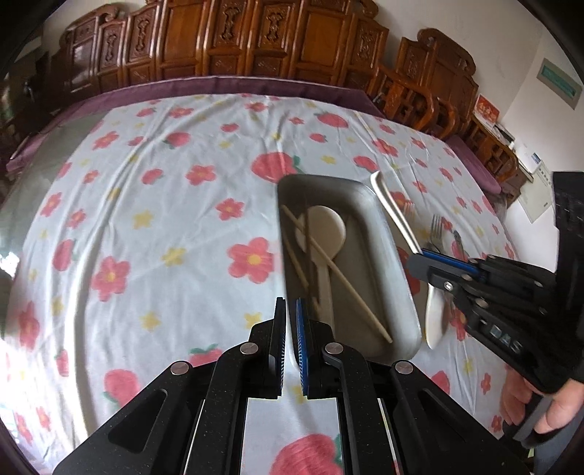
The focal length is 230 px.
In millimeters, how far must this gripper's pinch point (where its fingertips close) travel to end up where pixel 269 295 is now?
96

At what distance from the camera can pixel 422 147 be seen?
509mm

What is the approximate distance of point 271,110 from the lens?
0.427 metres

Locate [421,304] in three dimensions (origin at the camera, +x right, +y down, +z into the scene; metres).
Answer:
(0.168, 0.073, 0.249)

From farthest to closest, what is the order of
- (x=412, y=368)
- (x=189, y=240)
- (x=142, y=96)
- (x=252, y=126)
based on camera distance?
(x=142, y=96), (x=252, y=126), (x=189, y=240), (x=412, y=368)

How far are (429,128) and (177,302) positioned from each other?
91.5 cm

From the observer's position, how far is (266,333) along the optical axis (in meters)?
0.094

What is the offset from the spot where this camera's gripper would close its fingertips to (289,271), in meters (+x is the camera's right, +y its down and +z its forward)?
(-0.002, -0.011, 0.107)

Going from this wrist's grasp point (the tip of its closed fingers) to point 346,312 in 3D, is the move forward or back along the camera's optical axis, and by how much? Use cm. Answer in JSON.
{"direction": "forward", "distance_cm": 9.8}

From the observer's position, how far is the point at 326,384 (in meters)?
0.067

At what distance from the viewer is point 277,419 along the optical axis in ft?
0.525

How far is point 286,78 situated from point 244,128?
2.771 feet

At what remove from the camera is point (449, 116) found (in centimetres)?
60.3

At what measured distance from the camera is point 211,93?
2.230 feet

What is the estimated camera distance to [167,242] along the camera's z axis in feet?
0.753

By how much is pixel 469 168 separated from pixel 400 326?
104.2 centimetres

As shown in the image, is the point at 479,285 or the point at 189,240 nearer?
the point at 479,285

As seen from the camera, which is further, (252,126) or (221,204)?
(252,126)

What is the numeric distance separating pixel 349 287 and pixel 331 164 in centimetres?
22.3

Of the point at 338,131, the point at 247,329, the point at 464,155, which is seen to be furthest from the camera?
the point at 464,155

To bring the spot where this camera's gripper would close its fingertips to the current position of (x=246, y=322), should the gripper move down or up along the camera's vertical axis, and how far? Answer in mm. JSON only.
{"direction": "down", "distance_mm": 36}

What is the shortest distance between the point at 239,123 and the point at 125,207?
0.867 ft

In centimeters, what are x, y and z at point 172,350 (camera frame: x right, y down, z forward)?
(-11.2, 9.6, 17.4)

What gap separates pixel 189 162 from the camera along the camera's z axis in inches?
11.89

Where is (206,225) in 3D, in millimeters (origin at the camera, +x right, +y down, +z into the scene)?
(-100, -28, 251)

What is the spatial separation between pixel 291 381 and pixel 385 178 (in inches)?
14.11

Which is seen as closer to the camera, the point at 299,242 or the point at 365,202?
the point at 299,242
